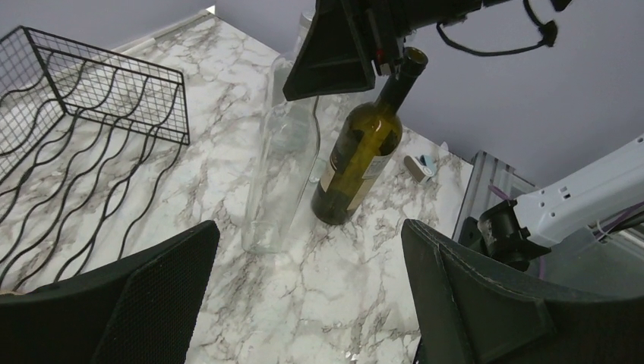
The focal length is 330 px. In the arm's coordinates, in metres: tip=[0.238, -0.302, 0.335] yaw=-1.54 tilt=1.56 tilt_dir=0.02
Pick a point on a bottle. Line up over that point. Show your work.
Bottle: pixel (367, 142)
Where the gripper would land: below the image
Error right in the image ≈ 0.098 m
Error up in the image ≈ 0.211 m
Image right, in the arm's axes = (cos(yaw), sin(yaw)) = (cos(-1.54), sin(-1.54)) = (0.031, -1.000)
Image up, in the arm's axes = (-sin(yaw), cos(yaw)) = (1.000, 0.031)
Move = error right × image right + error up × image up = 0.098 × (0.031, -1.000) + 0.211 × (1.000, 0.031) = (0.214, -0.091) m
Target = tip + move = (0.238, -0.302) + (0.214, -0.091) = (0.452, -0.393) m
Distance to move = √(0.214² + (-0.091)²) = 0.233 m
Lined up before moving (within 0.02 m)? 0.233 ≥ 0.02, so no
